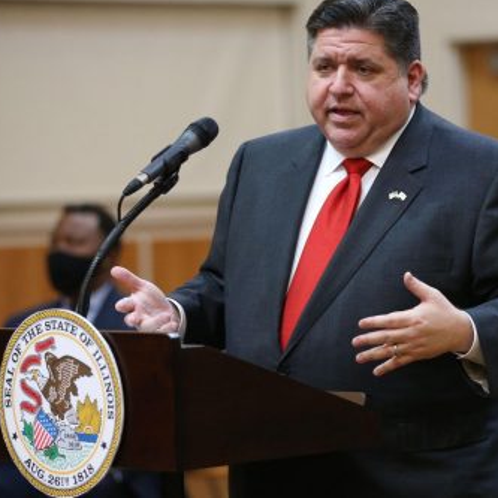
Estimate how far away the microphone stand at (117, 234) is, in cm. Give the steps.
Edges: (173, 171), (78, 313)
Actual size across the line of sight ≈ 28.6 cm
Size in pixels = √((173 − 78)² + (313 − 171)²) = 171 px
Focal length ≈ 2630 px
Distance = focal length × actual size ÷ size in pixels = 2630 × 28.6 ÷ 171 = 439.9 cm
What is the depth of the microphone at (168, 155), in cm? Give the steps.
Edges: (123, 197), (212, 118)
Actual size across the line of sight ≈ 21.0 cm
Size in pixels = √((212 − 123)² + (197 − 118)²) = 119 px
Distance = focal length × actual size ÷ size in pixels = 2630 × 21.0 ÷ 119 = 464.1 cm
